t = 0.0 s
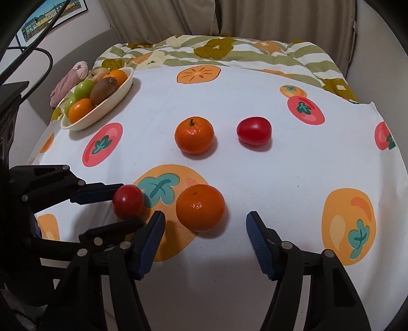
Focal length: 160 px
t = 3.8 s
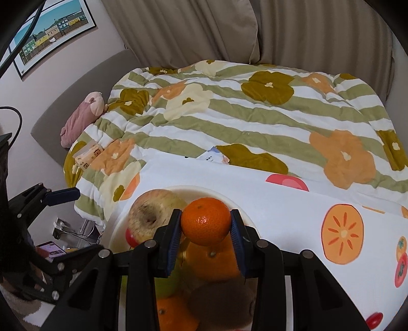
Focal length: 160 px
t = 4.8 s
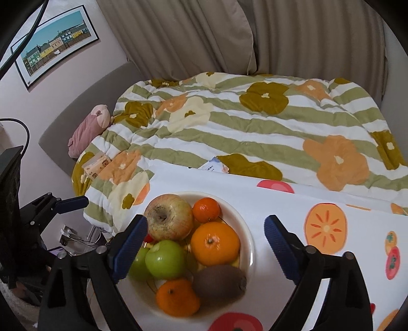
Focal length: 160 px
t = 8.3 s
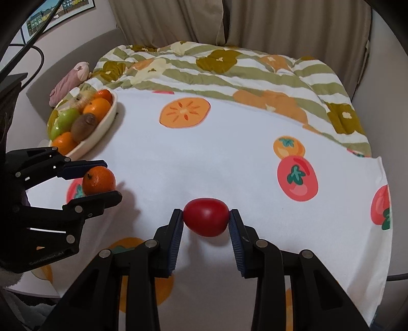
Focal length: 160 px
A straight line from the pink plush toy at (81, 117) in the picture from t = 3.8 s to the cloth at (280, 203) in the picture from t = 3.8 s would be 1.016 m long.
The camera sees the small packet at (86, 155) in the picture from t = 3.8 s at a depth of 0.600 m.
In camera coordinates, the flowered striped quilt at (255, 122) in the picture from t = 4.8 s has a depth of 0.611 m.
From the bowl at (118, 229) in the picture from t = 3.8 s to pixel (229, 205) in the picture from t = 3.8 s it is 0.156 m.
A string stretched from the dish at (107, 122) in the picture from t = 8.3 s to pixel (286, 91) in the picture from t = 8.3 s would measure 0.627 m.
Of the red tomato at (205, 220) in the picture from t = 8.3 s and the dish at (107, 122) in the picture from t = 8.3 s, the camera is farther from the dish.
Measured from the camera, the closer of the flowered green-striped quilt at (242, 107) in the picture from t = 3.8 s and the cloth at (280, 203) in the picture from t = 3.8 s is the cloth.
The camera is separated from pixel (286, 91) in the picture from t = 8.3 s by 0.505 m.
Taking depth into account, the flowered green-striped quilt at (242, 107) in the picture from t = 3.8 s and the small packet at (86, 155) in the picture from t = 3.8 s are 0.749 m apart.
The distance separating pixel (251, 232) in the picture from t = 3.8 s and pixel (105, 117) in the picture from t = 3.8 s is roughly 0.954 m.
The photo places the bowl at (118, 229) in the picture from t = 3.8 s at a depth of 0.186 m.
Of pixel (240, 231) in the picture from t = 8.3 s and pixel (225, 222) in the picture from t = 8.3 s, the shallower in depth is pixel (240, 231) in the picture from t = 8.3 s.
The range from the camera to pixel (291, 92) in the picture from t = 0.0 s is 0.192 m.
